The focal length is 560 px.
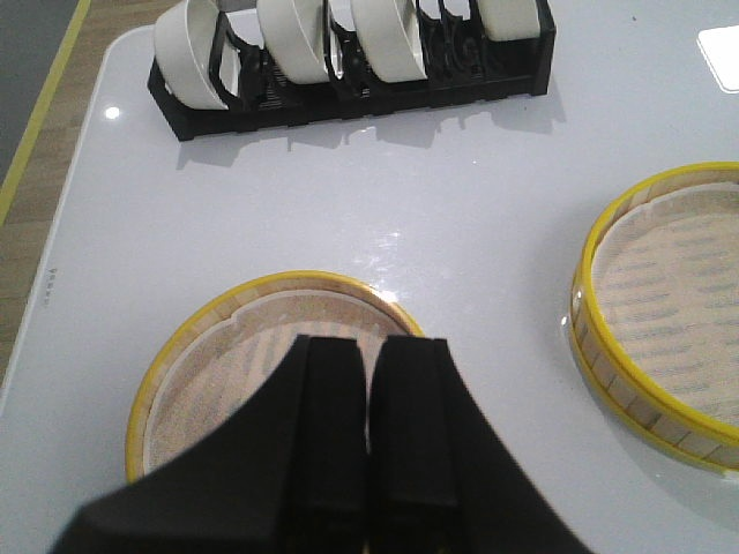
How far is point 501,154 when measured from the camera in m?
0.558

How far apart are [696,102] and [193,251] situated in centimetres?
51.1

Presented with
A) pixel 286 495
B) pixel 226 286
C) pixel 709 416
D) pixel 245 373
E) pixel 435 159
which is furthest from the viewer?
pixel 435 159

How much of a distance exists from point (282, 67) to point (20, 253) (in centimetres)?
138.0

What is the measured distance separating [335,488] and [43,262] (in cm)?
58.9

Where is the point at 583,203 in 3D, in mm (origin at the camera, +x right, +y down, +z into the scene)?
(192, -43, 513)

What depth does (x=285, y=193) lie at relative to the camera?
1.876 ft

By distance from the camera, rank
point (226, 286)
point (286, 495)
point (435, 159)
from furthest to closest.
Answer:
point (435, 159), point (226, 286), point (286, 495)

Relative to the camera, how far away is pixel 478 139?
0.572m

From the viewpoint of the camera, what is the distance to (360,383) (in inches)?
3.86

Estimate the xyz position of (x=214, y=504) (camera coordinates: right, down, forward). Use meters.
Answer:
(-0.018, 0.029, 0.065)

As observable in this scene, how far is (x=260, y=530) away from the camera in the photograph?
0.061 m

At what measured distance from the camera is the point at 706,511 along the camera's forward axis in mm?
371

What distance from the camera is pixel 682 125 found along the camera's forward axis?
543 millimetres

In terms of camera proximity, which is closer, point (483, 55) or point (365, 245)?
point (365, 245)

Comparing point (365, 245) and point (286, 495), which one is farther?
point (365, 245)

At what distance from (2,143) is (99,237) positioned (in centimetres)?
151.9

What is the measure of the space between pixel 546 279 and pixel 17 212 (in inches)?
67.36

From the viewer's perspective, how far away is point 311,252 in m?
0.530

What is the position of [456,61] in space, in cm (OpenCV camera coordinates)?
(9.1, -20.0, 59.9)

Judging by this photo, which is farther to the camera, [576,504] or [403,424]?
[576,504]

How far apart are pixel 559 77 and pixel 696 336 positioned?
1.038ft

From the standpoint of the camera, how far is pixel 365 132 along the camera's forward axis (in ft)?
1.972
